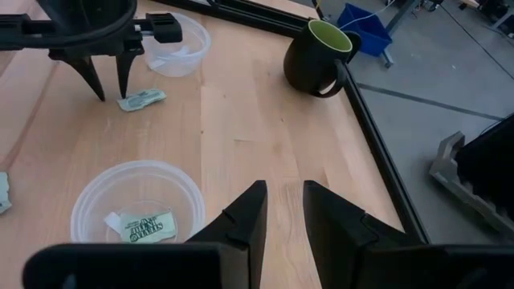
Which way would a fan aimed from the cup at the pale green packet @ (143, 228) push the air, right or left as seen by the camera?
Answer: Left.
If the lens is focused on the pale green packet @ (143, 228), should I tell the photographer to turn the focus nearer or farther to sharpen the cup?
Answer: Farther.
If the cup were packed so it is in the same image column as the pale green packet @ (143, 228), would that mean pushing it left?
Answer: Yes.
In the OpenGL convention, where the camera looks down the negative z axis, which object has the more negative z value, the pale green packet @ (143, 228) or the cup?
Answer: The cup.
